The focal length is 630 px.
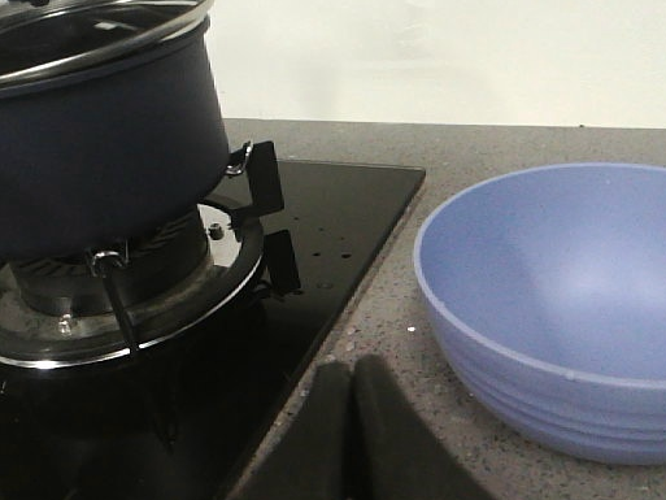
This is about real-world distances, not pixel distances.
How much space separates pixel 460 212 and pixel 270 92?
0.376 metres

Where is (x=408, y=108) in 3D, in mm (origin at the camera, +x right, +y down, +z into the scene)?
(69, -130, 578)

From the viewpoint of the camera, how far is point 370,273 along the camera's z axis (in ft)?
1.240

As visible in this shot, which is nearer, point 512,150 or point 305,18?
point 512,150

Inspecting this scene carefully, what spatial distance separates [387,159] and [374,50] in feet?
0.363

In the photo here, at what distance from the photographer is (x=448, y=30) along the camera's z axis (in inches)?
20.79

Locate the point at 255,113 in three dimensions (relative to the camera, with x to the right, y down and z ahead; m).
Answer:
(-0.079, -0.138, 0.643)

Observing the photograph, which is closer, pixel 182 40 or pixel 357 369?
pixel 357 369

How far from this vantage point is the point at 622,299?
302mm

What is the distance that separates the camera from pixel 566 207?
30.7 centimetres

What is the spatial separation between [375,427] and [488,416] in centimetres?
20.1

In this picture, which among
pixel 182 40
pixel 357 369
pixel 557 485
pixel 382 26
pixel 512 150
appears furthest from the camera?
pixel 382 26

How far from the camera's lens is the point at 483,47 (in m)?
0.525

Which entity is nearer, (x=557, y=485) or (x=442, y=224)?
(x=557, y=485)

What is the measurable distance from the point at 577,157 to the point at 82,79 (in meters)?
0.359

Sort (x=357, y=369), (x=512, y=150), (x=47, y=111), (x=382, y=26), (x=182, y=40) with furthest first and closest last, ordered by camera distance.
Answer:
(x=382, y=26), (x=512, y=150), (x=182, y=40), (x=47, y=111), (x=357, y=369)

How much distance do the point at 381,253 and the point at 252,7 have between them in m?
0.309

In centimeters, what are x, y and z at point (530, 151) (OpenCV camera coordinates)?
(15.8, -7.9, 50.1)

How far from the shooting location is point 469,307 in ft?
0.976

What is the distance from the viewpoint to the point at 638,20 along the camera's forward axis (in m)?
0.472

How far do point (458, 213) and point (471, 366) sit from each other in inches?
3.80

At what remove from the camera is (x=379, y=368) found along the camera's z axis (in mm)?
110

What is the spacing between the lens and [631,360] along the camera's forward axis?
278mm
